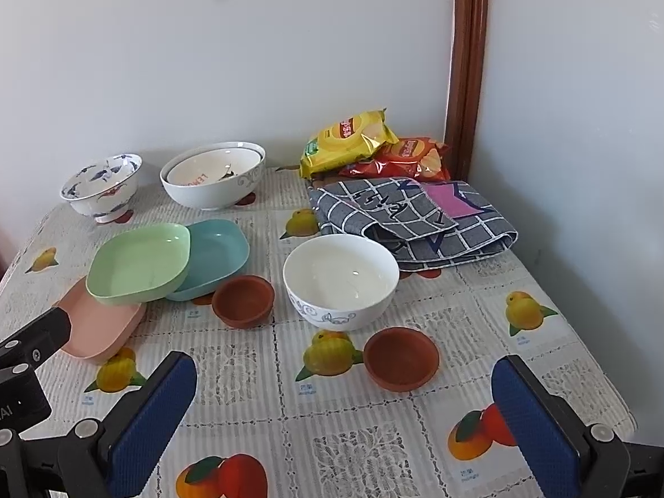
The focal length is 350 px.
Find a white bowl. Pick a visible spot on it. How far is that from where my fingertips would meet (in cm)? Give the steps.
Where the fingertips would meet: at (348, 353), depth ≈ 12.9 cm
White bowl: at (341, 280), depth ≈ 41.0 cm
Forward = object depth - fingertip depth = 41.0 - 12.9 = 28.1 cm
Right of the fingertips ≈ -0.6 cm
Down from the fingertips ≈ -1.0 cm
Total distance = sqrt(forward^2 + right^2 + down^2) = sqrt(28.1^2 + (-0.6)^2 + (-1.0)^2) = 28.1 cm
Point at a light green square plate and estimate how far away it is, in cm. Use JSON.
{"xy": [139, 263], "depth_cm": 40.5}
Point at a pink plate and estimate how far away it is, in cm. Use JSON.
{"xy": [98, 330], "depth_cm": 34.8}
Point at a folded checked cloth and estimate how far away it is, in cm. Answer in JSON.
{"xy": [411, 217], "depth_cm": 50.3}
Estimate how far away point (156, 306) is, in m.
0.395
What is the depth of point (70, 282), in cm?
41.9
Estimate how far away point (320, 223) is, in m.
0.504
